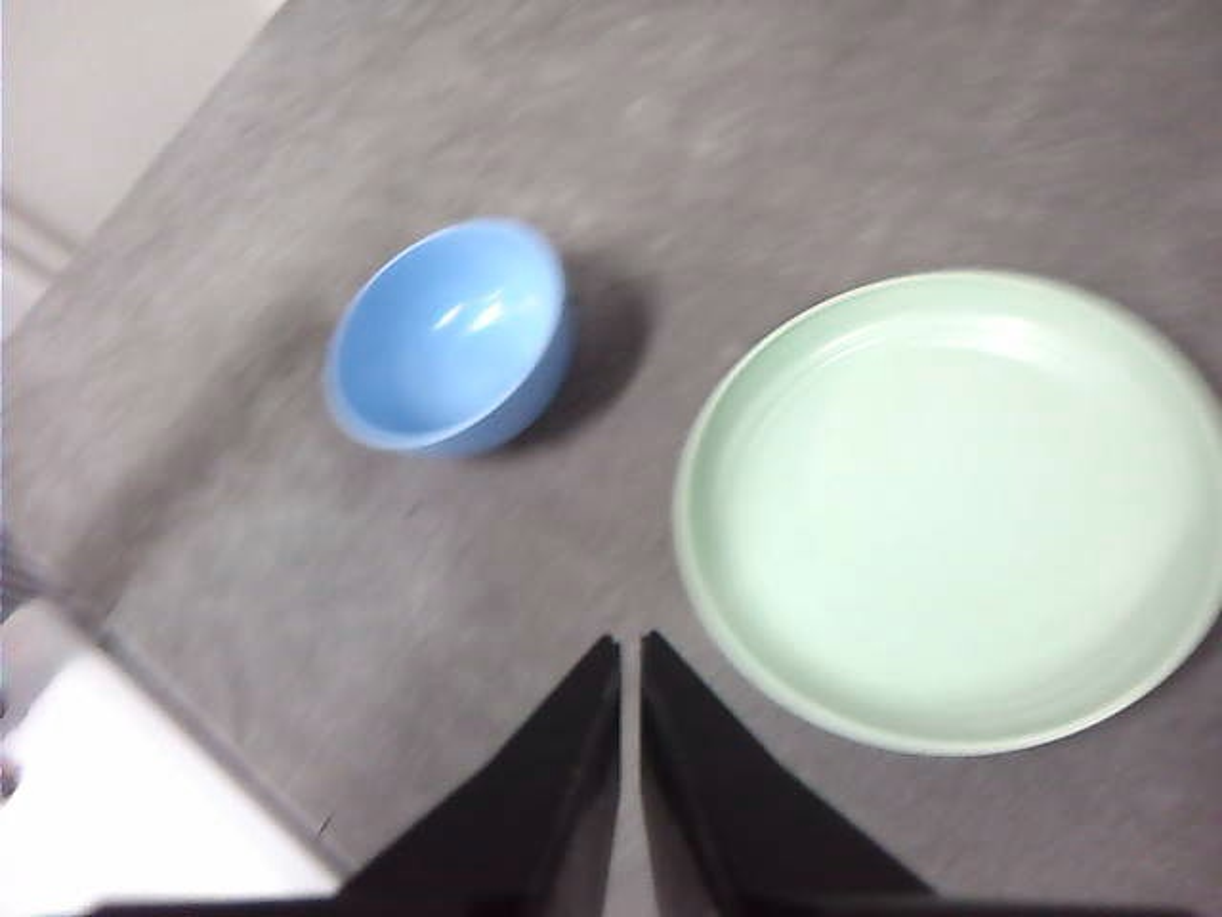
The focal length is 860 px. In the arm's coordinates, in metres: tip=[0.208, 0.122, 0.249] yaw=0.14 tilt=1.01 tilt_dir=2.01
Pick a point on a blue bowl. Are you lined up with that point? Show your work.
Blue bowl: pixel (451, 348)
Spot straight below the gripper: (899, 871)
Error right in the image ≈ -0.200 m
Error up in the image ≈ 0.277 m
Image right, in the arm's axes = (cos(yaw), sin(yaw)) = (cos(0.14), sin(0.14)) = (0.990, 0.140)
Image up, in the arm's axes = (-sin(yaw), cos(yaw)) = (-0.140, 0.990)
Move = error right × image right + error up × image up = -0.200 × (0.990, 0.140) + 0.277 × (-0.140, 0.990) = (-0.237, 0.246) m
New position = tip + move = (0.208, 0.122) + (-0.237, 0.246) = (-0.029, 0.368) m
Length of the move = √((-0.237)² + 0.246²) = 0.342 m
Lined up (within 0.02 m)? 0.342 ≥ 0.02, so no
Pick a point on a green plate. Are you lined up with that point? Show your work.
Green plate: pixel (948, 491)
Spot straight below the gripper: (899, 871)
Error right in the image ≈ 0.042 m
Error up in the image ≈ 0.136 m
Image right, in the arm's axes = (cos(yaw), sin(yaw)) = (cos(0.14), sin(0.14)) = (0.990, 0.140)
Image up, in the arm's axes = (-sin(yaw), cos(yaw)) = (-0.140, 0.990)
Move = error right × image right + error up × image up = 0.042 × (0.990, 0.140) + 0.136 × (-0.140, 0.990) = (0.023, 0.141) m
New position = tip + move = (0.208, 0.122) + (0.023, 0.141) = (0.231, 0.263) m
Length of the move = √(0.023² + 0.141²) = 0.143 m
Lined up (within 0.02 m)? 0.143 ≥ 0.02, so no
